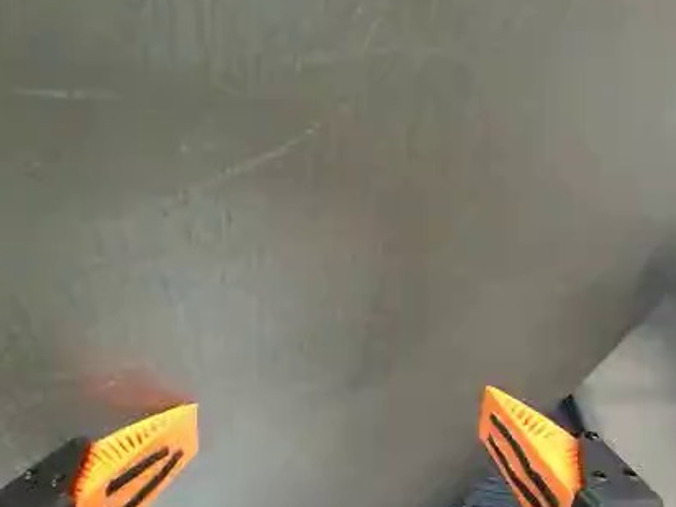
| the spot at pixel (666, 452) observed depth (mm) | 934 |
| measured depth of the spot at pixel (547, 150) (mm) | 178 |
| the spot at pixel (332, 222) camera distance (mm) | 145 |
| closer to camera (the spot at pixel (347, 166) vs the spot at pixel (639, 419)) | spot at pixel (347, 166) |
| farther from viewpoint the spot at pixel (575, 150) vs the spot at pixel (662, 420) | spot at pixel (662, 420) |
